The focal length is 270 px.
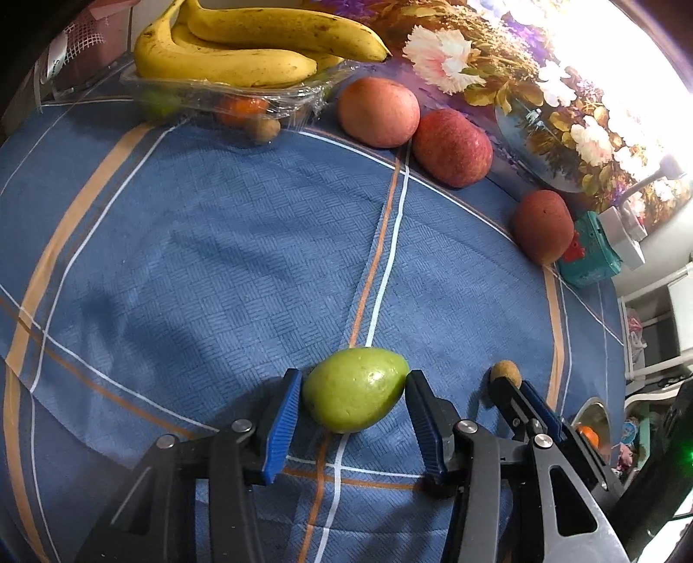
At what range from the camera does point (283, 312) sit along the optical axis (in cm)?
13.8

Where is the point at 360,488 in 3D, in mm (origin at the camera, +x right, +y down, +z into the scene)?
(5, 103, 122)

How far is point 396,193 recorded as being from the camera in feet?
0.63

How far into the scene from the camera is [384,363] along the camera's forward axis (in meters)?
0.12

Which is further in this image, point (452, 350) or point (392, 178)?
point (392, 178)

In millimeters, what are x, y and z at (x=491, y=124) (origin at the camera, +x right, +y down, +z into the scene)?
(153, -193, 208)

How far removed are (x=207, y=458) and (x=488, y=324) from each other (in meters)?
0.20

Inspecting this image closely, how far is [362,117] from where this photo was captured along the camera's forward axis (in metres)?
0.17

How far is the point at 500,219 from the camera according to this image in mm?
240

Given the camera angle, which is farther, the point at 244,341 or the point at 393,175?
the point at 393,175

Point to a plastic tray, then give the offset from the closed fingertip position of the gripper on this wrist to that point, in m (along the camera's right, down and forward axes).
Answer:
(234, 93), offset (-0.075, -0.172, -0.011)

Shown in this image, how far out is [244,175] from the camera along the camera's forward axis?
0.15m

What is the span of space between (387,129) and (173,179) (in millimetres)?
166

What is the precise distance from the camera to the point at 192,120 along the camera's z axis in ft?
0.49

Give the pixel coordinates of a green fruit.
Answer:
(354, 390)

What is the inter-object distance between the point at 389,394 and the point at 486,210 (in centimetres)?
22.2

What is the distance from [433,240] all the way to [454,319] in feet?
0.20

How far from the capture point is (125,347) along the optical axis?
0.333 feet

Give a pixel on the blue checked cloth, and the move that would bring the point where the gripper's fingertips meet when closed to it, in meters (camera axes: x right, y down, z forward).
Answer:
(217, 260), offset (-0.073, -0.059, 0.002)

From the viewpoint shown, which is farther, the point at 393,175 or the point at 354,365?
the point at 393,175
